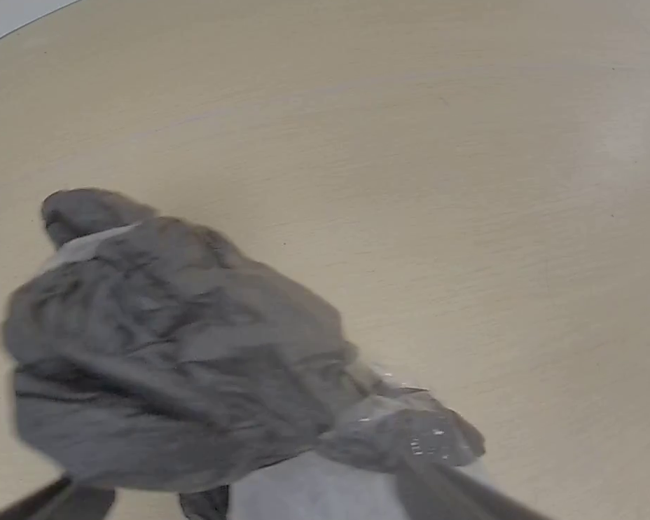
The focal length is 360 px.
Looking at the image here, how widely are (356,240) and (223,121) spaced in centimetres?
11.5

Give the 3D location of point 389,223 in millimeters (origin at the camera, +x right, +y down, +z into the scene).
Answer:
(34, -19, 190)

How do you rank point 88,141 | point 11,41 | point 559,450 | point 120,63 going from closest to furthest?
point 559,450, point 88,141, point 120,63, point 11,41

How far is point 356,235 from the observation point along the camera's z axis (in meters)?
0.187

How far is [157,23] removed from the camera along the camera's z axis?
268 millimetres

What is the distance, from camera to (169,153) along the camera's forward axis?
20.7cm

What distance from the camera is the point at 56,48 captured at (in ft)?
0.869

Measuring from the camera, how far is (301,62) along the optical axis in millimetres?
240

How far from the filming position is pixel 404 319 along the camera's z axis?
0.170 m

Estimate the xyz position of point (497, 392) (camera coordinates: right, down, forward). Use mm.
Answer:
(81, 59, 158)

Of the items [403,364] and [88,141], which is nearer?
[403,364]

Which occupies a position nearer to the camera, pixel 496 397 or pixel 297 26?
pixel 496 397

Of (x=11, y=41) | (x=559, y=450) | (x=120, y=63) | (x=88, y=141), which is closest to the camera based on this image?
(x=559, y=450)

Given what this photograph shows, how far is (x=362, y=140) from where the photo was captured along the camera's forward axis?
21.2 centimetres

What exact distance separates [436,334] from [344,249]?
0.060 meters

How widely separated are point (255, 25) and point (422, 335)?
25.8 centimetres

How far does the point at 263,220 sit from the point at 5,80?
326mm

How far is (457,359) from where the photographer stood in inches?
6.45

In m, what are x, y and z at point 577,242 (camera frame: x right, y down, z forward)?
(0.143, -0.011, 0.190)

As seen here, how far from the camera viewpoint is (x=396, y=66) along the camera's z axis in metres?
0.240

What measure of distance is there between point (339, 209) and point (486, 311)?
0.293 feet

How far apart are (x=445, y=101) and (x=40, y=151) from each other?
11.25 inches

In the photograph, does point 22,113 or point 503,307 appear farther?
point 22,113
